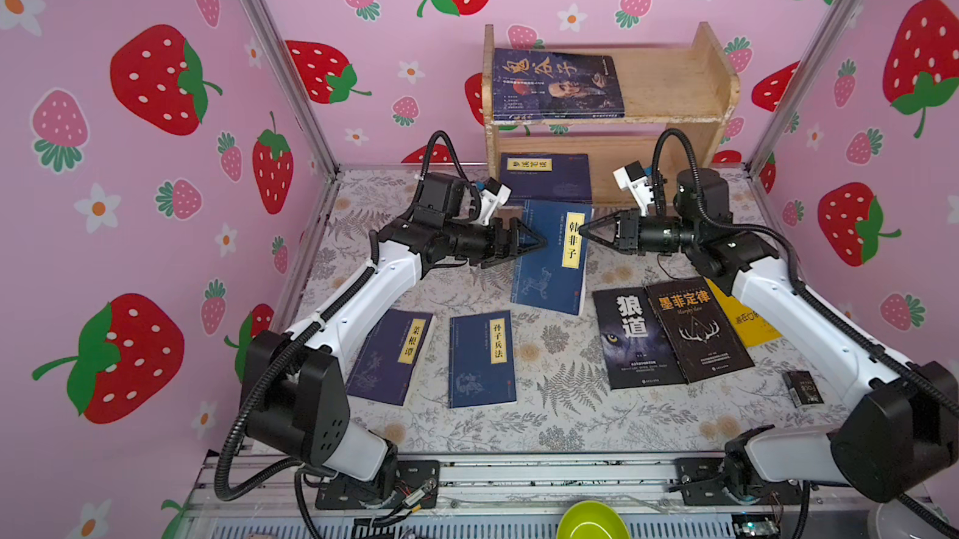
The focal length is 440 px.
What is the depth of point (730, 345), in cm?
89.5
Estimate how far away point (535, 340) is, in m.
0.922
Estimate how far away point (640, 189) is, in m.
0.713
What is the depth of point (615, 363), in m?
0.881
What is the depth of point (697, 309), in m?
0.947
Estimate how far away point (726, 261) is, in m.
0.571
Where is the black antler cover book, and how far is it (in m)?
(702, 340), 0.900 m
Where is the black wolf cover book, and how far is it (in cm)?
(637, 352), 89.1 cm
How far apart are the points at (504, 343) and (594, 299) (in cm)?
22.1
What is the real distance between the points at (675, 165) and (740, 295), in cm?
42.9
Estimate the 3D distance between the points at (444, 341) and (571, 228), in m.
0.384
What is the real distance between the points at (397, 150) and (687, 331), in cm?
87.2
